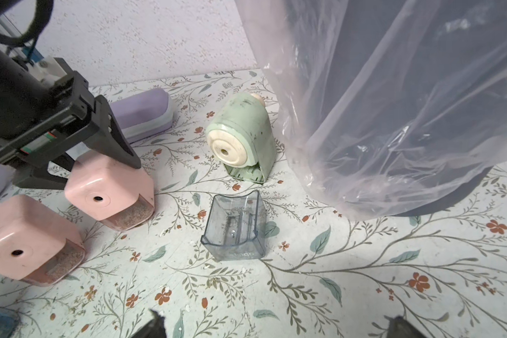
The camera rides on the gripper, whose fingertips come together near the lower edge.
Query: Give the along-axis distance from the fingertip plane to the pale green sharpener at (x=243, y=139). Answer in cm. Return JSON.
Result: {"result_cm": 17.7}
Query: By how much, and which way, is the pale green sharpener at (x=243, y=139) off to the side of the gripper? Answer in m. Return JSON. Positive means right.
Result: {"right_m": -0.038}
